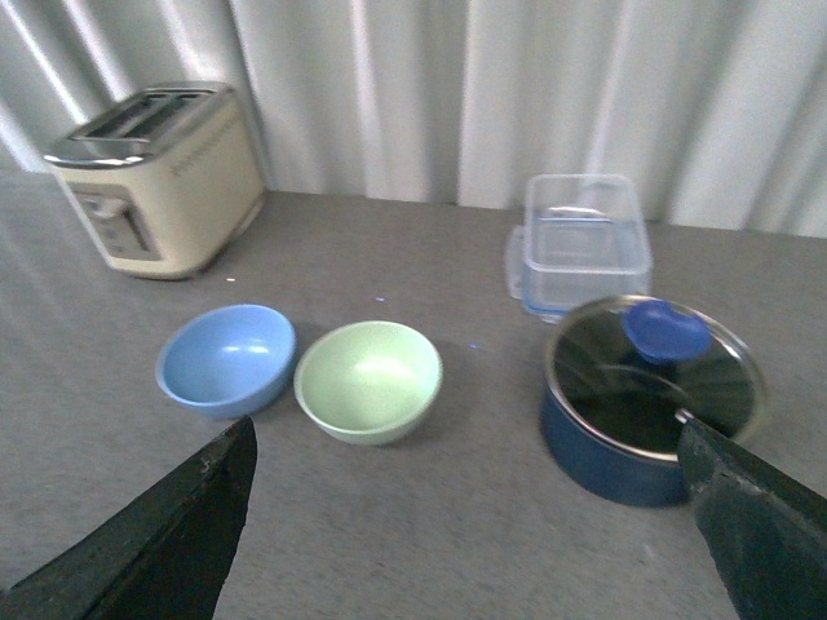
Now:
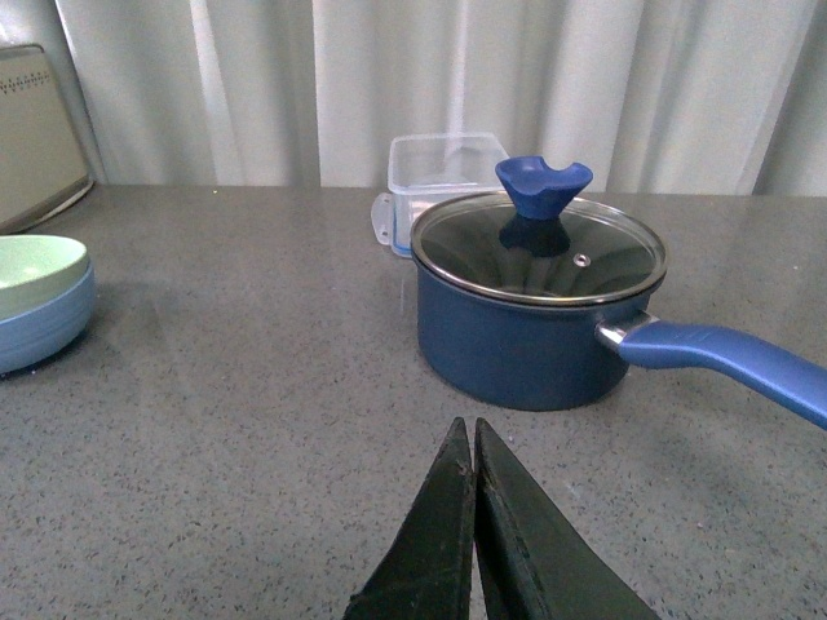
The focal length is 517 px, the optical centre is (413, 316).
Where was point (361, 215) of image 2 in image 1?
[495, 249]
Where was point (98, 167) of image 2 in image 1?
[269, 176]
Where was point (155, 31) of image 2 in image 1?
[321, 70]
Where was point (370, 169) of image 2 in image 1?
[506, 191]
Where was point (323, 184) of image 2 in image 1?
[461, 202]
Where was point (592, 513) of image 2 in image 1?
[660, 610]
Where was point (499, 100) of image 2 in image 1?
[641, 140]
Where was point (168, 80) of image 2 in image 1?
[329, 109]
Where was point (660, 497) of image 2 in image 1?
[719, 607]
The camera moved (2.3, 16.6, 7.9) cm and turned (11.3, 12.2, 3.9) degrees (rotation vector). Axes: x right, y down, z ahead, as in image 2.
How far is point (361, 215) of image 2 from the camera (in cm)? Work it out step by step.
Match in image 1: (495, 249)
Lens distortion: small
Corrected for the turn = (495, 249) rotated by (-11.3, -12.2, -3.9) degrees = (383, 350)
Shift in y = 350 - 215 = 135 px
Pixels from centre = 350 - 316 = 34 px
Depth = (focal length × move down - pixels from centre × move ahead) / shift = (517 × 16.6 - 34 × 7.9) / 135 = (8582.2 - 268.6) / 135 = 8313.6 / 135 = 61.6 cm
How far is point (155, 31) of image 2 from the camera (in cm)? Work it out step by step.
Match in image 1: (321, 70)
Lens distortion: small
Corrected for the turn = (321, 70) rotated by (-11.3, -12.2, -3.9) degrees = (199, 185)
Shift in y = 185 - 31 = 154 px
Pixels from centre = 185 - 316 = -131 px
Depth = (focal length × move down - pixels from centre × move ahead) / shift = (517 × 16.6 - (-131) × 7.9) / 154 = (8582.2 - (-1034.9)) / 154 = 9617.1 / 154 = 62.4 cm
